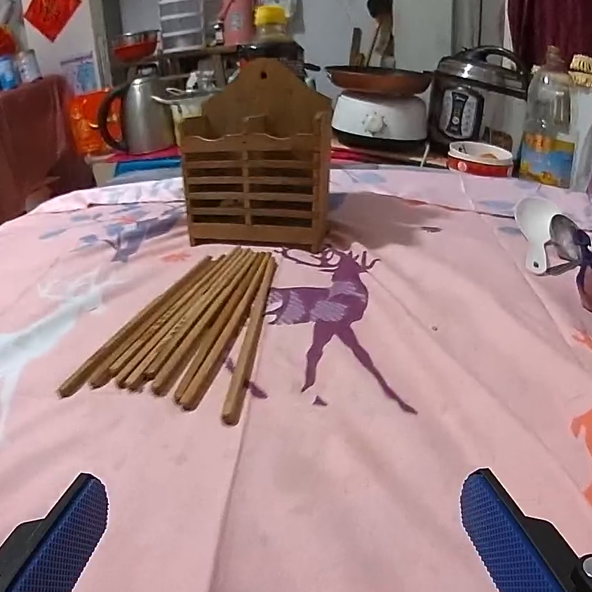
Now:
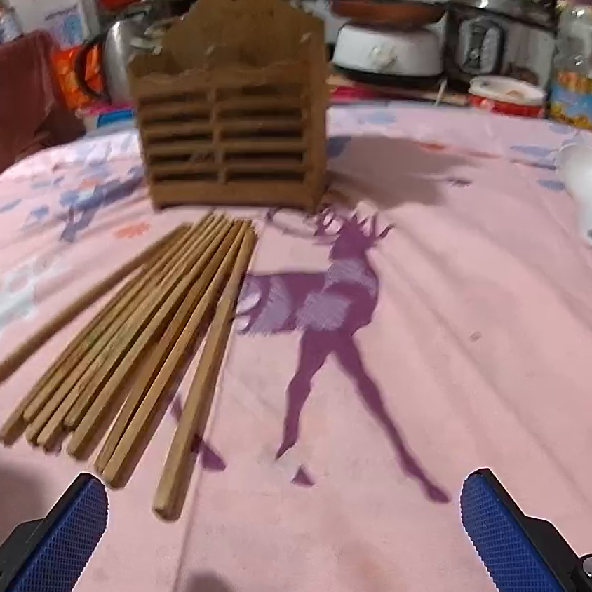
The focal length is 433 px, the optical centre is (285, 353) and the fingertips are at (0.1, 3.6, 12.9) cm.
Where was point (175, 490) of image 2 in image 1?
[235, 405]
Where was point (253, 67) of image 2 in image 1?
[278, 135]
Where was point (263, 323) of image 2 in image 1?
[286, 317]
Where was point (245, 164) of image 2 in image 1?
[267, 211]
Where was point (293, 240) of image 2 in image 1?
[304, 268]
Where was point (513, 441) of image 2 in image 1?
[462, 382]
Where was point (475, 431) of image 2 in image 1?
[435, 376]
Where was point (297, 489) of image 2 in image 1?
[316, 407]
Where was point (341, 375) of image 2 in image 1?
[343, 346]
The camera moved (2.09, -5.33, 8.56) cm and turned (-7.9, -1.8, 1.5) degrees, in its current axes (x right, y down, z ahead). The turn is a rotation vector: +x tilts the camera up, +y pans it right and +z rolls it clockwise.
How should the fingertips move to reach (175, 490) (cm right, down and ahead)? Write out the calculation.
Same point in image 1: (235, 405)
Lens distortion: small
With the camera's turn undone = (235, 405) rotated by (7.9, 1.8, -1.5) degrees = (250, 346)
Shift in y = 346 - 490 = -144 px
Pixels from centre = 346 - 353 = -7 px
Depth = (focal length × move down - pixels from centre × move ahead) / shift = (433 × (-5.33) - (-7) × 8.56) / (-144) = (-2307.89 - (-59.92)) / (-144) = -2247.97 / (-144) = 15.6 cm
Right of the camera ≈ -4.2 cm
Down from the camera ≈ 5.3 cm
From the fingertips = (right, down, depth) - fingertips = (-4.2, 5.3, 15.6) - (0.1, 3.6, 12.9) = (-4.3, 1.7, 2.7) cm
Would closing now pinch that exact spot? no
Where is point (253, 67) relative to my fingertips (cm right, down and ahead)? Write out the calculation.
Same point in image 1: (278, 135)
Lens distortion: too large to triangulate
Depth by eye ≈ 25.5 cm
Right of the camera ≈ -2.2 cm
Down from the camera ≈ -20.0 cm
From the fingertips = (right, down, depth) - fingertips = (-2.2, -20.0, 25.5) - (0.1, 3.6, 12.9) = (-2.3, -23.6, 12.6) cm
Would closing now pinch that exact spot? no
